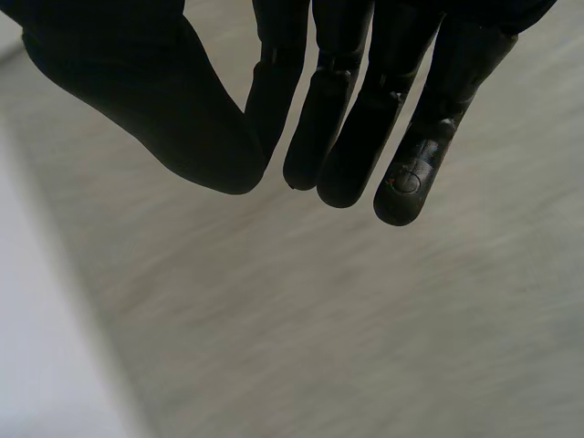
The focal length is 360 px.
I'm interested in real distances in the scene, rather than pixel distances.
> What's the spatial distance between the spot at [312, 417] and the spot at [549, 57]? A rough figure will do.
699 mm
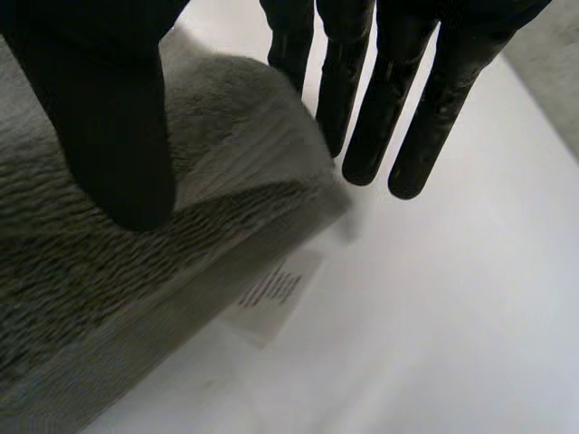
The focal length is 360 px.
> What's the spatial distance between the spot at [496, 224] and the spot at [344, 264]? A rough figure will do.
167 mm
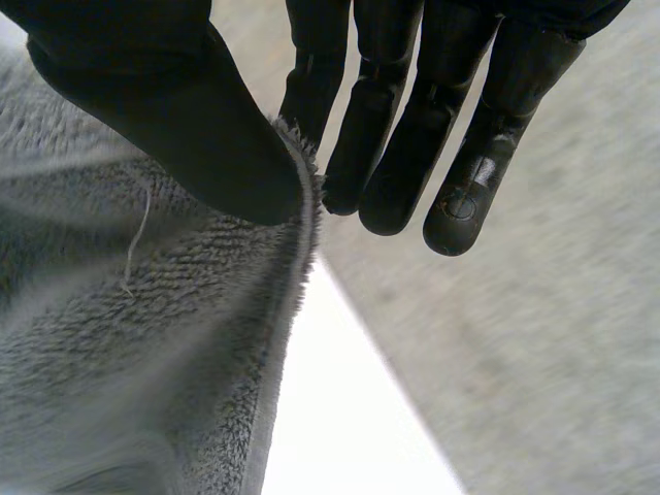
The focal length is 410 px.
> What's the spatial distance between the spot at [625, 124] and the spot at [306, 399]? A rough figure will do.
560 mm
